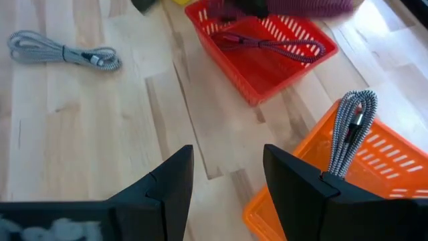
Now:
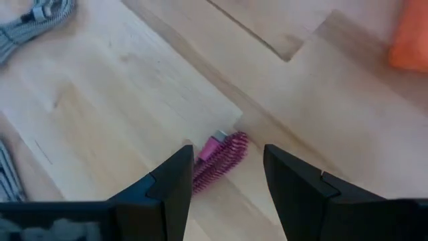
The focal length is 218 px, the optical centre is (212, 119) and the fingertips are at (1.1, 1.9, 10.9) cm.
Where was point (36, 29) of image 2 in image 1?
[85, 63]
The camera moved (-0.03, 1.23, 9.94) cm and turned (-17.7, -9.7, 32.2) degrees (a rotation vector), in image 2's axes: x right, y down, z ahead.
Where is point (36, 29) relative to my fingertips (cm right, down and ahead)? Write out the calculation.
In image 1: (85, 63)
Lens distortion: small
Corrected for the turn = (85, 63) rotated by (17.7, 9.7, -32.2) degrees = (94, 66)
Parallax in x = 94 - 36 = 58 px
Pixels from centre = 94 - 212 = -118 px
Depth = (focal length · move right - pixels from centre · move ahead) / parallax = (218 · (-0.03) - (-118) · 9.94) / 58 = (-6.54 - (-1172.92)) / 58 = 1166.38 / 58 = 20.1 cm
Right of the camera ≈ -16.5 cm
Down from the camera ≈ -8.4 cm
Offset = (right, down, depth) - fingertips = (-16.5, -8.4, 20.1) - (1.1, 1.9, 10.9) = (-17.6, -10.3, 9.2) cm
Is that point where the fingertips would close? no
